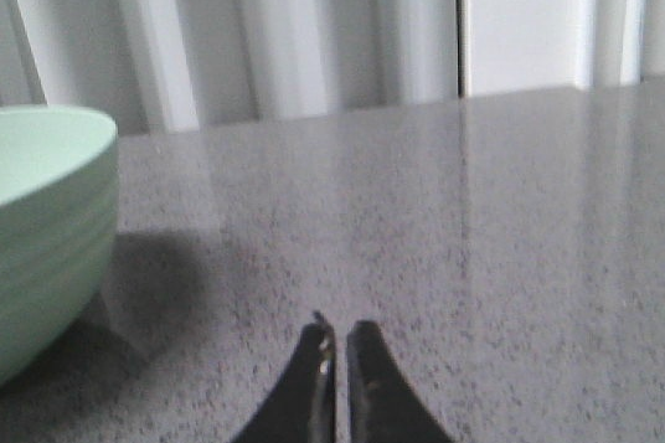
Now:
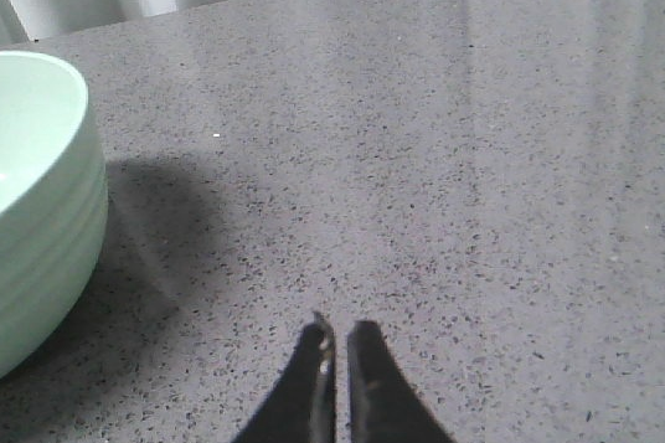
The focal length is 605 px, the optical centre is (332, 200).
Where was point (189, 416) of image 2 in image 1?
[162, 440]
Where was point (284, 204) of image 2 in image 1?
[280, 270]
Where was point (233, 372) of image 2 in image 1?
[212, 405]
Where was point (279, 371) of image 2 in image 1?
[258, 405]
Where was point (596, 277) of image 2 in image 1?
[574, 339]
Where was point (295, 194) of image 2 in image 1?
[291, 264]
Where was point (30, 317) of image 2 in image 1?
[25, 318]
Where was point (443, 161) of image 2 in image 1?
[433, 245]
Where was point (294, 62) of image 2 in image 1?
[302, 167]
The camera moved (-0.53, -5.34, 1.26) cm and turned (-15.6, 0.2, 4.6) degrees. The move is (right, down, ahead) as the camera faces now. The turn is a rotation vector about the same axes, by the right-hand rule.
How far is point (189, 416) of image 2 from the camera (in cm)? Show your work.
Match in image 1: (162, 440)
Lens distortion: small
With the camera's turn undone = (162, 440) rotated by (15.6, -0.2, -4.6) degrees = (183, 276)
Disparity in y = 276 - 416 = -140 px
Pixels from centre = 276 - 200 = 76 px
Depth = (focal length × move down - pixels from centre × move ahead) / disparity = (605 × (-5.34) - 76 × 1.26) / (-140) = (-3230.7 - 95.76) / (-140) = -3326.46 / (-140) = 23.8 cm
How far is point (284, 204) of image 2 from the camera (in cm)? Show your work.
Match in image 1: (280, 270)
Lens distortion: small
With the camera's turn undone = (280, 270) rotated by (15.6, -0.2, -4.6) degrees = (277, 108)
Disparity in y = 108 - 204 = -96 px
Pixels from centre = 108 - 200 = -92 px
Depth = (focal length × move down - pixels from centre × move ahead) / disparity = (605 × (-5.34) - (-92) × 1.26) / (-96) = (-3230.7 - (-115.92)) / (-96) = -3114.78 / (-96) = 32.4 cm
